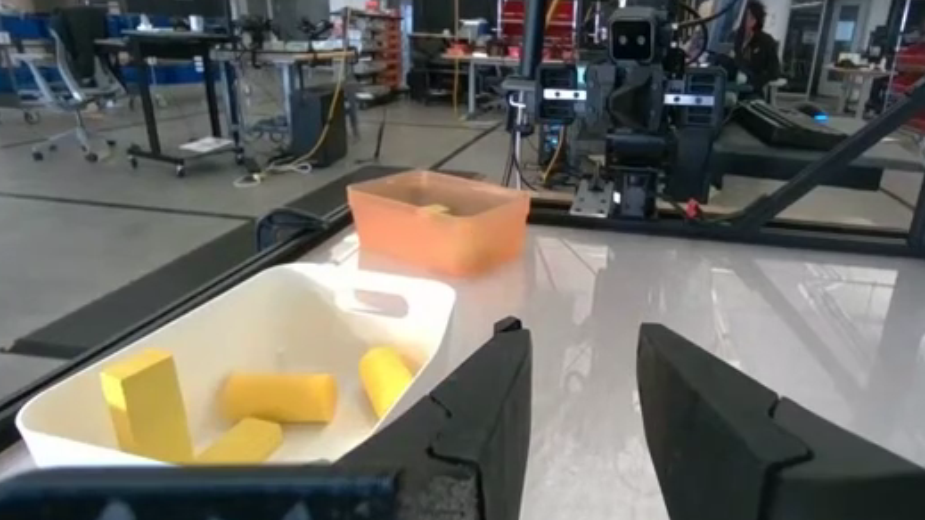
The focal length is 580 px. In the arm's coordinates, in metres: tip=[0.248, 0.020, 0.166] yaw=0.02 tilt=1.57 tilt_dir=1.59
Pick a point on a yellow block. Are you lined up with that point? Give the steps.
Yellow block: at (139, 380)
Where the gripper would land, going straight down: below the image
Gap right in the image ≈ -0.203 m
Gap up in the image ≈ 0.147 m
Image right, in the arm's axes = (cos(yaw), sin(yaw)) = (cos(0.02), sin(0.02)) = (1.000, 0.020)
Image up, in the arm's axes = (-sin(yaw), cos(yaw)) = (-0.020, 1.000)
Move = gap right × image right + gap up × image up = -0.203 × (1.000, 0.020) + 0.147 × (-0.020, 1.000) = (-0.206, 0.143) m
Target = tip + move = (0.248, 0.020) + (-0.206, 0.143) = (0.042, 0.163) m
Length of the move = √((-0.206)² + 0.143²) = 0.251 m
Lined up (within 0.02 m)? 0.251 ≥ 0.02, so no
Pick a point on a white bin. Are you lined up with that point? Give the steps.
White bin: at (298, 321)
Where the gripper would land, going straight down: below the image
Gap right in the image ≈ -0.176 m
Gap up in the image ≈ 0.278 m
Image right, in the arm's axes = (cos(yaw), sin(yaw)) = (cos(0.02), sin(0.02)) = (1.000, 0.020)
Image up, in the arm's axes = (-sin(yaw), cos(yaw)) = (-0.020, 1.000)
Move = gap right × image right + gap up × image up = -0.176 × (1.000, 0.020) + 0.278 × (-0.020, 1.000) = (-0.182, 0.274) m
Target = tip + move = (0.248, 0.020) + (-0.182, 0.274) = (0.066, 0.294) m
Length of the move = √((-0.182)² + 0.274²) = 0.329 m
Lined up (within 0.02 m)? 0.329 ≥ 0.02, so no
